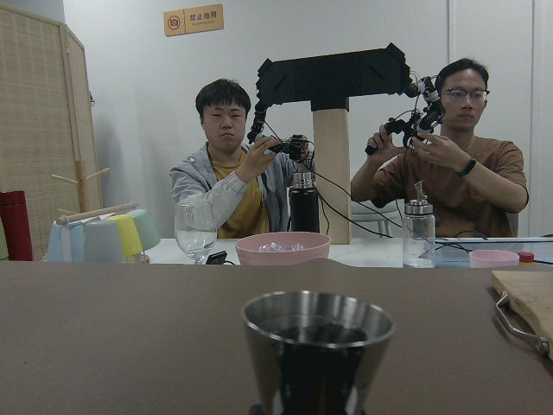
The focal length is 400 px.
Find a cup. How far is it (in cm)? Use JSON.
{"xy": [317, 345], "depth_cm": 16.6}
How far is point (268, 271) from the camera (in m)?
0.583
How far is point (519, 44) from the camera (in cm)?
212.1
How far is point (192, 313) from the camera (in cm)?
43.9
